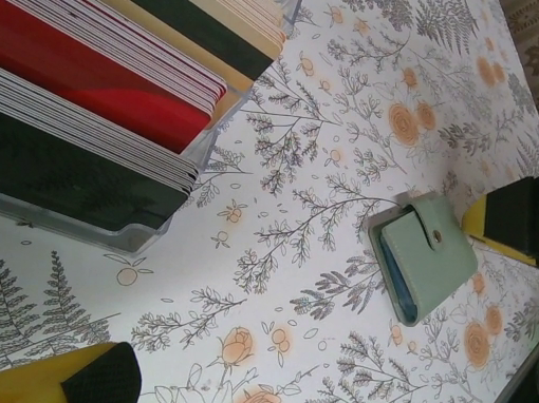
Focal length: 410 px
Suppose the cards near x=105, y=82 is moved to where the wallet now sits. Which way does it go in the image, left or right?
Right
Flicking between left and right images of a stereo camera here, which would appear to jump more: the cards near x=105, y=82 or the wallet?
The cards
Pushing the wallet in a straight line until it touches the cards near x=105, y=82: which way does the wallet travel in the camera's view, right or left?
Left
